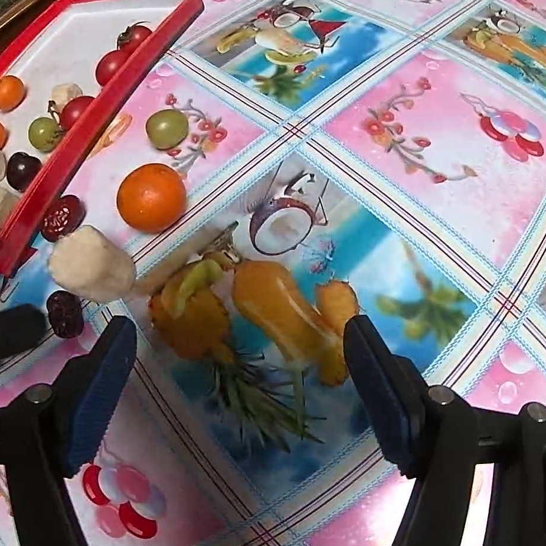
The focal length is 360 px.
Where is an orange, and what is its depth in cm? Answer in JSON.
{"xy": [151, 193], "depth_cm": 16.8}
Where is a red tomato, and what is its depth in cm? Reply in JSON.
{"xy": [112, 60], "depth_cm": 23.5}
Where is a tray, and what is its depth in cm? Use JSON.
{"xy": [63, 46], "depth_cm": 31.9}
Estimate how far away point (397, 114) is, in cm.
19.0
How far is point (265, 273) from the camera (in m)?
0.16
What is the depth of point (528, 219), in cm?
14.0
